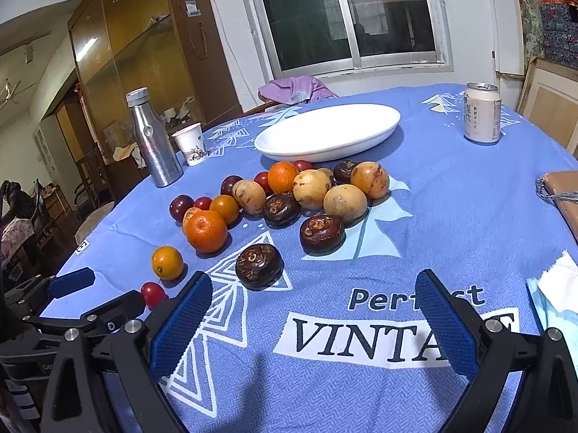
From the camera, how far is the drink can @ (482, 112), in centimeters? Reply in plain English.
Along the camera's viewing axis, the drink can @ (482, 112) is 30.3 centimeters out.
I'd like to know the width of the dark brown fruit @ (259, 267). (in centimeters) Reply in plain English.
The width of the dark brown fruit @ (259, 267) is 4.4 centimeters.
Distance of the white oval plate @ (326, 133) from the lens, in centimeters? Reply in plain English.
The depth of the white oval plate @ (326, 133) is 47.4 centimeters.
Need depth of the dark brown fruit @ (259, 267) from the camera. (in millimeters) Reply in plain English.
The estimated depth of the dark brown fruit @ (259, 267) from the camera is 207 millimeters.
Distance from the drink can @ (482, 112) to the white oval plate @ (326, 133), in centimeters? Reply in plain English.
A string stretched from the white oval plate @ (326, 133) to the drink can @ (482, 112) would measure 28.6 centimeters.
